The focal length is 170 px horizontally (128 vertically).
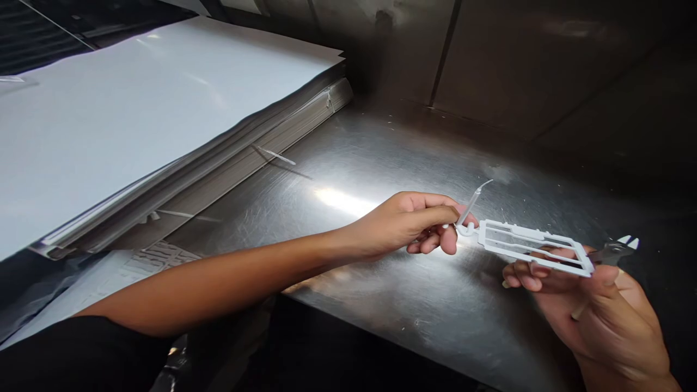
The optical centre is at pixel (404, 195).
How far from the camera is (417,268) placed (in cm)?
24.7

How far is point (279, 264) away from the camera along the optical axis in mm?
162

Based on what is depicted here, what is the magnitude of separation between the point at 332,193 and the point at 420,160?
0.594 ft

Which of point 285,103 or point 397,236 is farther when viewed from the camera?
point 285,103

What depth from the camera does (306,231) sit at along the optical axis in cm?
26.2

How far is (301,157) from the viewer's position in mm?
324

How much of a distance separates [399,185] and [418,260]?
0.526 feet

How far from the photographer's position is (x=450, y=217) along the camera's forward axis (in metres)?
0.159

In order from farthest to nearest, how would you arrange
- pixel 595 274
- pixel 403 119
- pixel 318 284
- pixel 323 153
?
pixel 403 119 > pixel 323 153 > pixel 318 284 > pixel 595 274

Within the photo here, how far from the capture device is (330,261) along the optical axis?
0.166m

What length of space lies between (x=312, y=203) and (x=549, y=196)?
429 mm

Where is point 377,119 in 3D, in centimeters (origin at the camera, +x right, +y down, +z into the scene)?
(-6.0, -22.3, 38.2)

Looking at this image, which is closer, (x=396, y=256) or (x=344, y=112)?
(x=396, y=256)

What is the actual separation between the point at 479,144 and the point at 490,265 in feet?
1.005

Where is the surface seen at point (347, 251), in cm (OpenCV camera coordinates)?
(-5.2, 6.7, 15.8)

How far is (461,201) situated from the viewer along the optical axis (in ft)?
0.997

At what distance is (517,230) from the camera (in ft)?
0.562

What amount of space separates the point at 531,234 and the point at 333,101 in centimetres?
44.0

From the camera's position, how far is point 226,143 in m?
0.229

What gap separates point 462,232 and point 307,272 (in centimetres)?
16.5

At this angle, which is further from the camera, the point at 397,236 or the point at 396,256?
the point at 396,256

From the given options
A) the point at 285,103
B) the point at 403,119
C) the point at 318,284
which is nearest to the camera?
the point at 318,284

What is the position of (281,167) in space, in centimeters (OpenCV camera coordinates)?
(-22.0, -6.8, 30.9)
